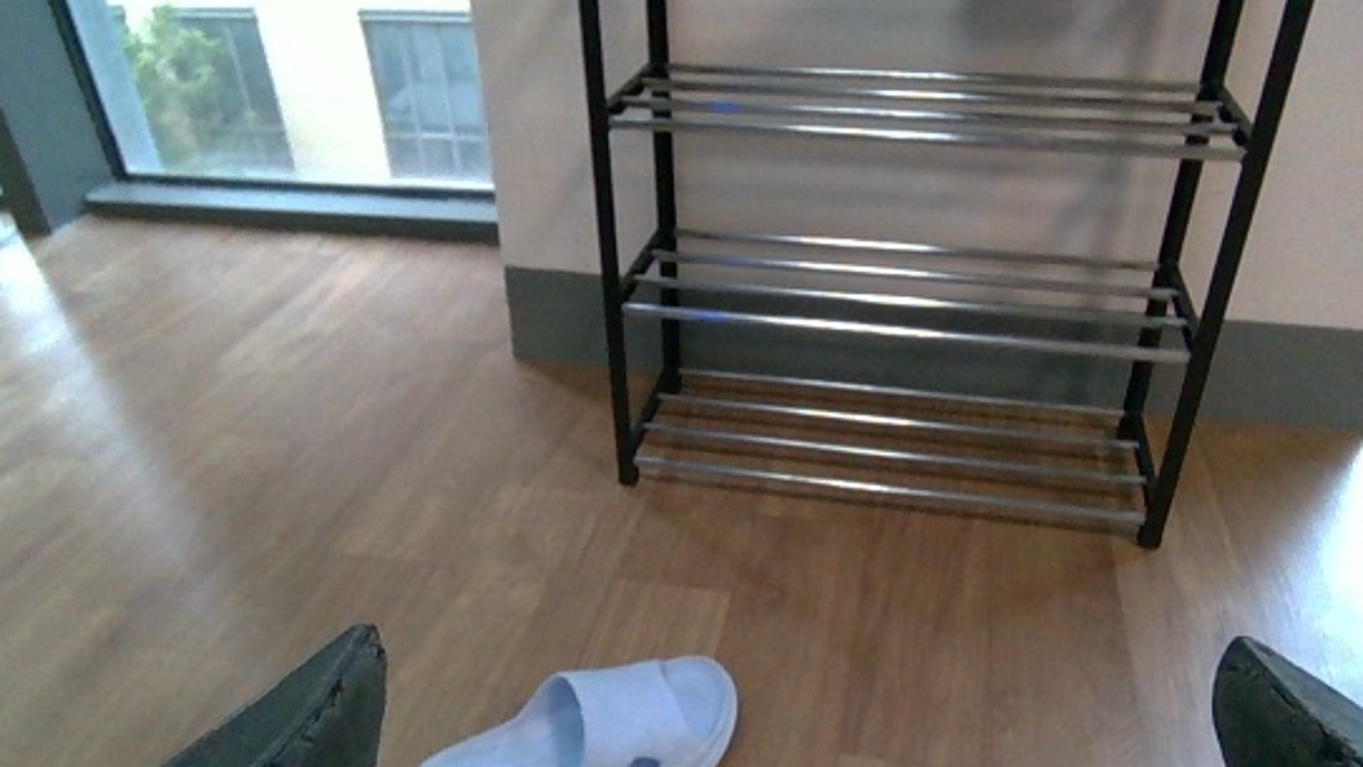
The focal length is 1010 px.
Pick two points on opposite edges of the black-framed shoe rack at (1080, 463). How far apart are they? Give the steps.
Real span: about 51.9 cm
Edges: (594, 184), (1261, 184)
Span in the image = 1261 - 594 = 667 px
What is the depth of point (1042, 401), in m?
1.134
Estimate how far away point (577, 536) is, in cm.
92.9
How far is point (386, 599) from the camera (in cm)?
86.0
